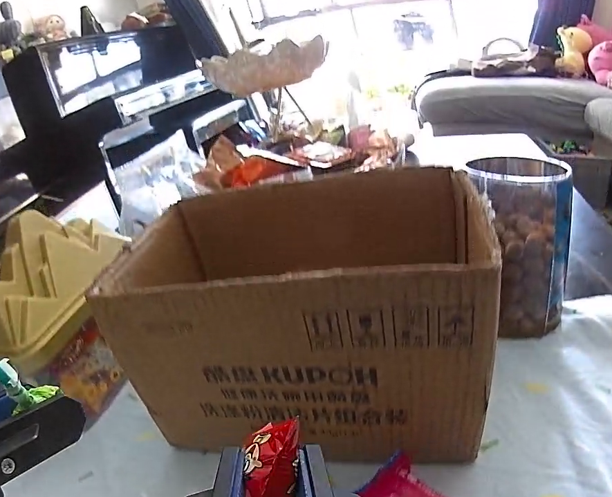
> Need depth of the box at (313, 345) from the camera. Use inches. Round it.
Its depth is about 8 inches.
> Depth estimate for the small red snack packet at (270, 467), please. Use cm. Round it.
About 10 centimetres from the camera.
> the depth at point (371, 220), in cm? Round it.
33 centimetres or so.
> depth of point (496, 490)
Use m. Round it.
About 0.22 metres from the camera.
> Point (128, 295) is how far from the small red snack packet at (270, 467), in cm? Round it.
I get 15 centimetres.
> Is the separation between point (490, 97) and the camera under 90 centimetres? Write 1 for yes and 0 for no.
0
